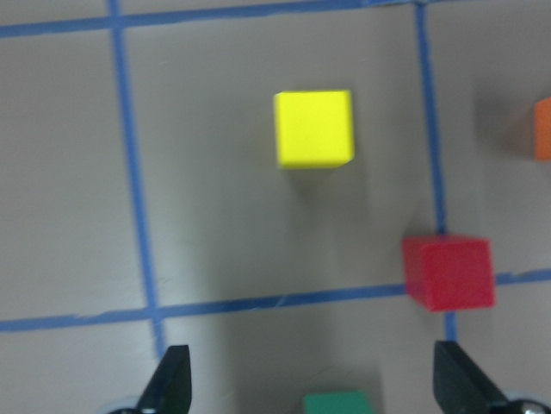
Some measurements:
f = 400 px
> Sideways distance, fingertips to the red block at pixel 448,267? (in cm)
Roughly 10.7 cm to the right.
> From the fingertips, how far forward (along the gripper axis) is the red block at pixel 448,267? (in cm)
Estimated 12.2 cm.
